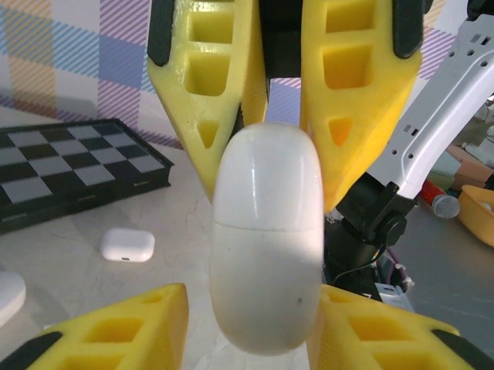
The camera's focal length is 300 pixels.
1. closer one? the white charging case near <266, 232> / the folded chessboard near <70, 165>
the white charging case
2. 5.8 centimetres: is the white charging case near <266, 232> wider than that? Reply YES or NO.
NO
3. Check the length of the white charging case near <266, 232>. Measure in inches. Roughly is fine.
2 inches end to end.
